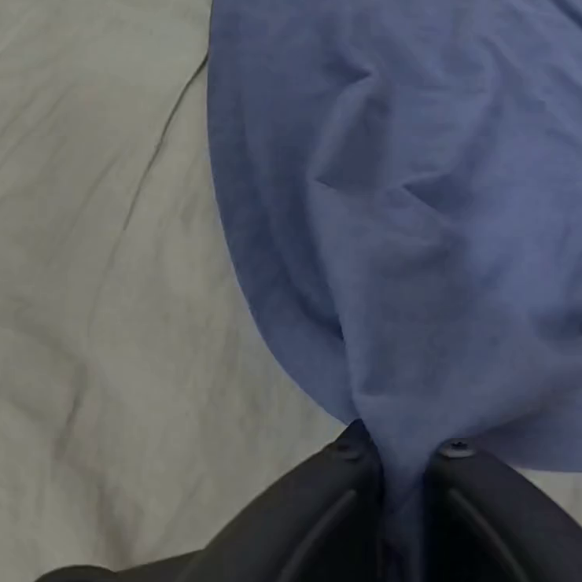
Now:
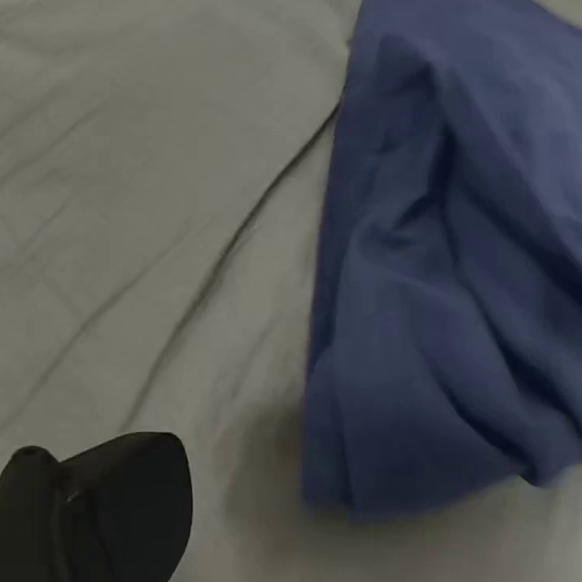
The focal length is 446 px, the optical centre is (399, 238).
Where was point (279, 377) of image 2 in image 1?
[209, 171]
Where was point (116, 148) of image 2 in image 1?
[87, 102]
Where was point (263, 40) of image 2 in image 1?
[157, 23]
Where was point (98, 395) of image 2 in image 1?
[108, 212]
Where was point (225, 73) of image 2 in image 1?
[140, 46]
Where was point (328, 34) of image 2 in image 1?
[198, 6]
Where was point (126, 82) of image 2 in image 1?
[81, 70]
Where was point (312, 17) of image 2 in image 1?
[185, 0]
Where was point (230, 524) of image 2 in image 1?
[195, 250]
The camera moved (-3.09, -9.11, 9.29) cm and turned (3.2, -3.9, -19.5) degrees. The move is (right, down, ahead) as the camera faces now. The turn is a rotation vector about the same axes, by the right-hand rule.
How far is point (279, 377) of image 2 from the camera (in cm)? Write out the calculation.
In image 1: (209, 171)
Lens distortion: too large to triangulate
Estimated depth ~ 12.6 cm
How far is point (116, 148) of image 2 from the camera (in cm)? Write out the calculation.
In image 1: (87, 102)
Lens distortion: too large to triangulate
Estimated depth ~ 14.1 cm
